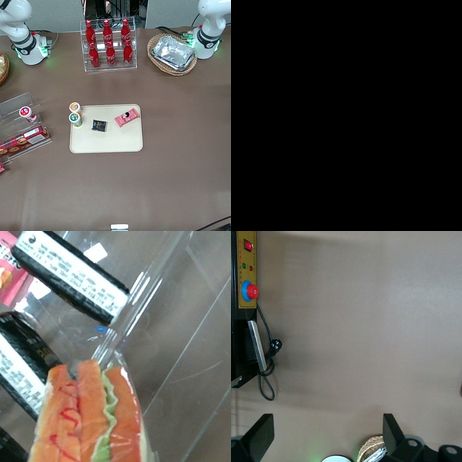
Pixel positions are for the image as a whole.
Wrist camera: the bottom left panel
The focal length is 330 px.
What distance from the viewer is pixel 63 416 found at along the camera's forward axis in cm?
15.6

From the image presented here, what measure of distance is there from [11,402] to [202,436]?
208 millimetres

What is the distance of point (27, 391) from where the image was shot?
20.7 cm

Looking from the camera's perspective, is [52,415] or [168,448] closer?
[52,415]

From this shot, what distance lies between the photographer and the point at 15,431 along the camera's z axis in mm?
347

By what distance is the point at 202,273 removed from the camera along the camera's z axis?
34.4cm

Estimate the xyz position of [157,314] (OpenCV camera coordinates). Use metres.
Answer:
(0.044, -0.033, 0.346)

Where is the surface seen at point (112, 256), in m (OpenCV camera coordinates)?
(-0.003, -0.091, 0.342)

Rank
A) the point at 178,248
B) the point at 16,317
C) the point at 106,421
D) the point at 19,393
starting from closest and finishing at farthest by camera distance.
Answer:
the point at 106,421
the point at 19,393
the point at 16,317
the point at 178,248

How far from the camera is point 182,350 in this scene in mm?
349

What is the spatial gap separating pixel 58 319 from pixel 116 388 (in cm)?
19.1

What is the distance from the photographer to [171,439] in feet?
1.17

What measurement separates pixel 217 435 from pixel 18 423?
8.52 inches

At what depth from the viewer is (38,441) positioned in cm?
14.3

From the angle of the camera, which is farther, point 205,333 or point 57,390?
point 205,333

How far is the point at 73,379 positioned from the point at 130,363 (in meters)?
0.16

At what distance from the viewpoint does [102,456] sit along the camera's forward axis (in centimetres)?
12.9
